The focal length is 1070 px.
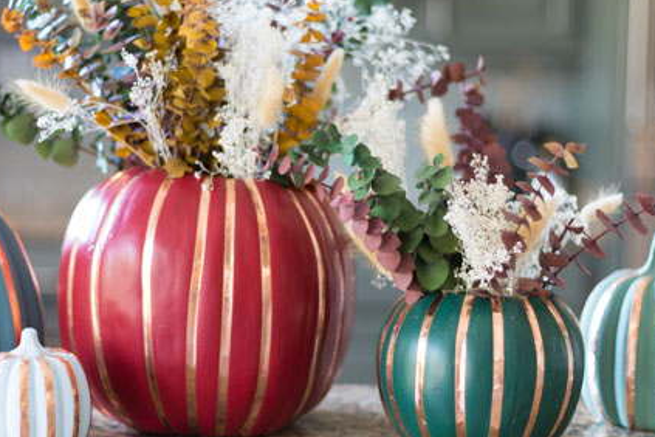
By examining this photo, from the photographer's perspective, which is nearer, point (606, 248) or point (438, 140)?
point (438, 140)

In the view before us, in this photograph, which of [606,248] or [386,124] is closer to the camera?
[386,124]

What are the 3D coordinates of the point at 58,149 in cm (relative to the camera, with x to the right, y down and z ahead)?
(-22, -6, 87)

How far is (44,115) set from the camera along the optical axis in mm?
806

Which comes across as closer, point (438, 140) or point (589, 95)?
point (438, 140)

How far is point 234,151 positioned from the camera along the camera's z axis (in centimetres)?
78

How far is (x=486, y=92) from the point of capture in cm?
325

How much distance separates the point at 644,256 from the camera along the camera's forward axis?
106 inches

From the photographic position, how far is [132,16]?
0.79 meters

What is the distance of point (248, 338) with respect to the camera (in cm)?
77

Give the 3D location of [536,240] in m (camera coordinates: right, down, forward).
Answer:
(0.14, 0.02, 0.75)

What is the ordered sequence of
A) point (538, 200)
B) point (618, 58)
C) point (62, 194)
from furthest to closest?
point (62, 194) > point (618, 58) > point (538, 200)

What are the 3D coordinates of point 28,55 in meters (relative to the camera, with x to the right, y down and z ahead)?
(-0.90, -0.49, 3.18)

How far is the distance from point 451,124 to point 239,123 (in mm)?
163

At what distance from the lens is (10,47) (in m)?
3.08

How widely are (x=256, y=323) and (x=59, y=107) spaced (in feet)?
0.70

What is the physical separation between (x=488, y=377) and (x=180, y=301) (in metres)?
0.22

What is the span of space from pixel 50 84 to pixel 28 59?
2617 mm

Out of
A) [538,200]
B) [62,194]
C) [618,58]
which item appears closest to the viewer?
[538,200]

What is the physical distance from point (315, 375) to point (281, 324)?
2.6 inches

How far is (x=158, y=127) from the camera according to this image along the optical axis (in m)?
0.79

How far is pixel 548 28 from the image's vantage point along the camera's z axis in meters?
2.96

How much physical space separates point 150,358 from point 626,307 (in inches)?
14.4
